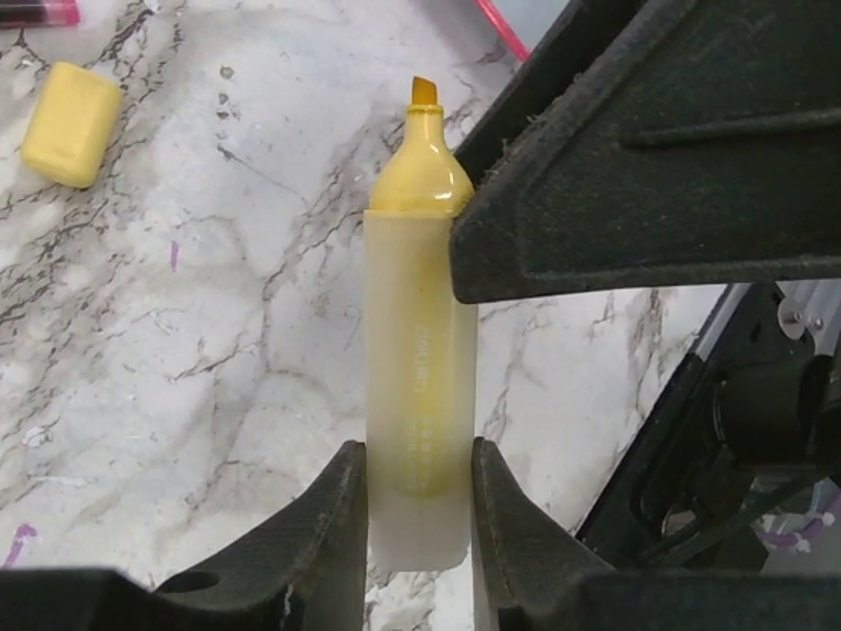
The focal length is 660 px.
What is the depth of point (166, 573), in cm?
24.5
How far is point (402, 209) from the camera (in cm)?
12.6
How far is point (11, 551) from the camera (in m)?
0.221
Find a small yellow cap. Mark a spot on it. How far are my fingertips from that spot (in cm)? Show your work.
Where the fingertips would meet: pixel (421, 456), depth ≈ 14.9 cm
Small yellow cap: pixel (78, 107), depth ≈ 23.0 cm
Forward = object depth − fingertip depth = 23.0 − 14.9 = 8.1 cm
Right of the fingertips ≈ -12.5 cm
Down from the fingertips ≈ -11.2 cm
Total distance = √(forward² + right² + down²) = √(8.1² + (-12.5)² + (-11.2)²) = 18.6 cm
